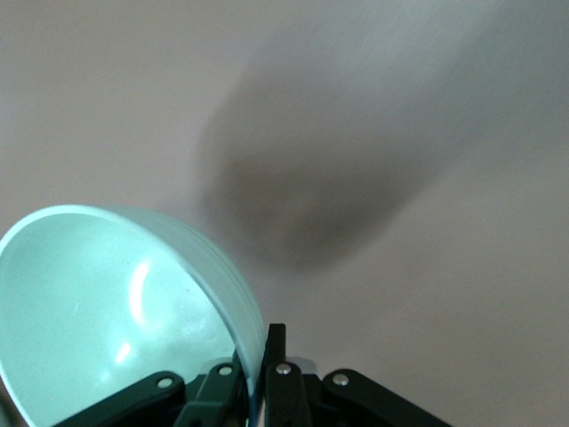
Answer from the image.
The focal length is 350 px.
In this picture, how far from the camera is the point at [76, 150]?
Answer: About 260 millimetres from the camera.
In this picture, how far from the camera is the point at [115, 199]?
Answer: About 266 millimetres from the camera.
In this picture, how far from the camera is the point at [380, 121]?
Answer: About 216 millimetres from the camera.
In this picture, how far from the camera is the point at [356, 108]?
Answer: About 217 millimetres from the camera.
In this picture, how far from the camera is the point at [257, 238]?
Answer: About 255 millimetres from the camera.
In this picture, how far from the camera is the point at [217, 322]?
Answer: About 191 millimetres from the camera.
